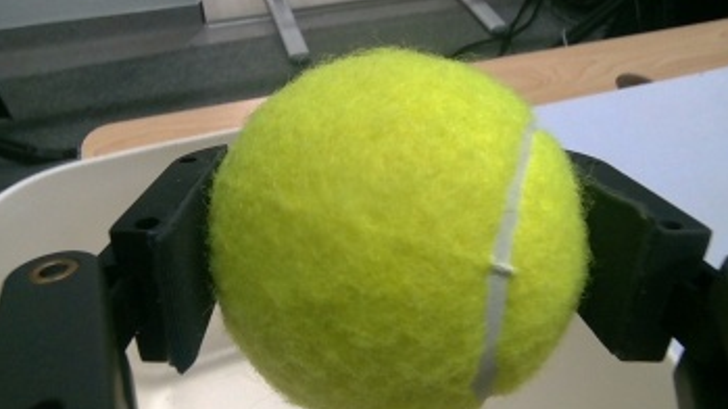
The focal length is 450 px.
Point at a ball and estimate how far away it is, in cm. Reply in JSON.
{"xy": [393, 238], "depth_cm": 5.0}
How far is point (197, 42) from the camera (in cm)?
153.8
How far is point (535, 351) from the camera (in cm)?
6.0
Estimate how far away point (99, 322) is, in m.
0.063
